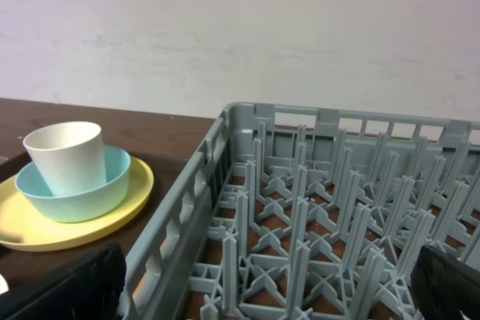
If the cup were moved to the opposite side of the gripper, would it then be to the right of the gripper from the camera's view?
yes
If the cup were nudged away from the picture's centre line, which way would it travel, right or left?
left
